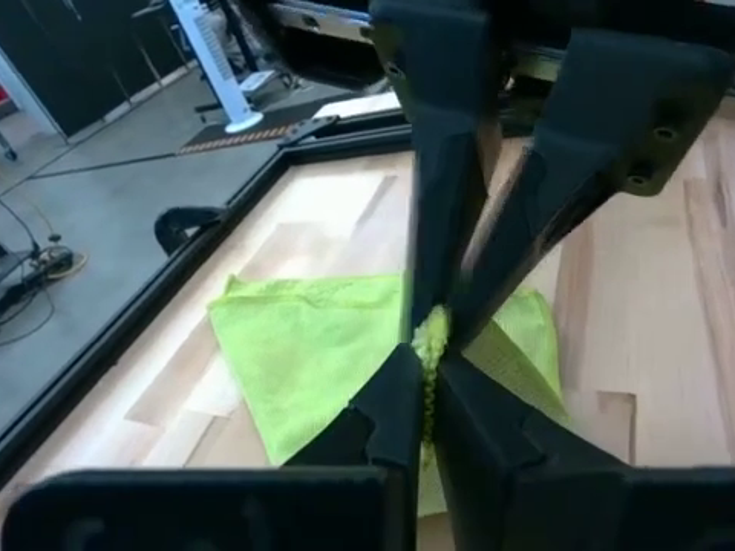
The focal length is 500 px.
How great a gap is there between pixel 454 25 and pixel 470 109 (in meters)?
0.02

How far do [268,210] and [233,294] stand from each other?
0.14m

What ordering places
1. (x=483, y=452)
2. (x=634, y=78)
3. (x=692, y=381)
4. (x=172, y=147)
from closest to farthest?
(x=483, y=452) → (x=634, y=78) → (x=692, y=381) → (x=172, y=147)

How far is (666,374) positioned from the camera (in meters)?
0.23

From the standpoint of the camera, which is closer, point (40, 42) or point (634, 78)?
point (634, 78)

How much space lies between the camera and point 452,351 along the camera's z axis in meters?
0.10

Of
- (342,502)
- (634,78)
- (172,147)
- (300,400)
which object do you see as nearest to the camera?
(342,502)

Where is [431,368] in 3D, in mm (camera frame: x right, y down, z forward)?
(12, 18, 94)

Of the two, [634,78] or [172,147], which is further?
[172,147]

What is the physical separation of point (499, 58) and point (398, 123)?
45.9 cm

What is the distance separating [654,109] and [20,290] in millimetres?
3041

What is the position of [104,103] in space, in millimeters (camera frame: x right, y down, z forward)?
(-2399, -1574, 4571)

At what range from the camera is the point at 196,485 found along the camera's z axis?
3.5cm

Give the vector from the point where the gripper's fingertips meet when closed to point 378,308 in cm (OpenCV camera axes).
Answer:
(-0.5, 0.2, 22.4)

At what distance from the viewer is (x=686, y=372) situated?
0.740ft

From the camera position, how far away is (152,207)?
2920 mm

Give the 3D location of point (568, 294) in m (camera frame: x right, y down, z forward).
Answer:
(0.118, 0.011, 0.287)

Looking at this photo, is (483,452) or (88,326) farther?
(88,326)

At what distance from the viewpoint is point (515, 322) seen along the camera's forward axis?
0.28 meters

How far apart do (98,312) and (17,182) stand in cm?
268.7

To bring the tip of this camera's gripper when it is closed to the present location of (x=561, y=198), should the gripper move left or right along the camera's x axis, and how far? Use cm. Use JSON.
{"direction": "right", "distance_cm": 2.7}

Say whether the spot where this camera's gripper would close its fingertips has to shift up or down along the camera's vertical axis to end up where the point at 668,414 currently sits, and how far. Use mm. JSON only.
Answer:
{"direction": "down", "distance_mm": 41}

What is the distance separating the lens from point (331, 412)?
275 millimetres

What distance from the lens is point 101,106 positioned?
455.9 centimetres

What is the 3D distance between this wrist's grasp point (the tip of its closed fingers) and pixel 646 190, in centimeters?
7.5

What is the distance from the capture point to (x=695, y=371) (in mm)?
225

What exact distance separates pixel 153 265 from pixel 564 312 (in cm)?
234.5
